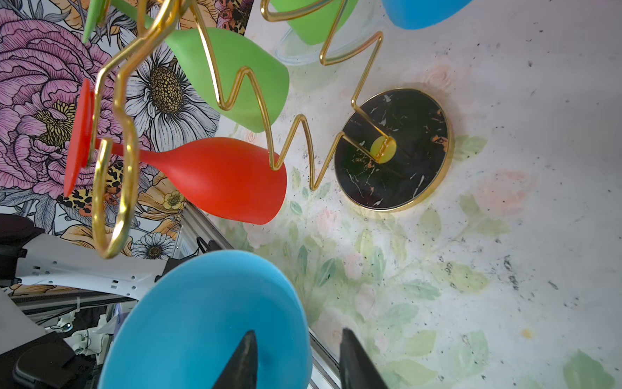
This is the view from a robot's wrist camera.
how far between the surface at [510, 290] and the surface at [80, 221]
Answer: 845 mm
Please report the distance between the lens and the surface at [68, 302].
Answer: 567 mm
How far back from the lens is the surface at [493, 84]?
Answer: 280 mm
From where this photo was taken, how far away is the surface at [510, 290]?
Answer: 241 mm
Distance, the surface at [533, 186] to the surface at [520, 116]?
Answer: 69 mm
Does the surface at [80, 221] appear deeper in the image than the surface at [520, 116]? Reply YES or NO.
Answer: YES
Find the depth of the surface at [354, 197].
Answer: 340 mm
depth of the surface at [533, 186]
Answer: 245 mm
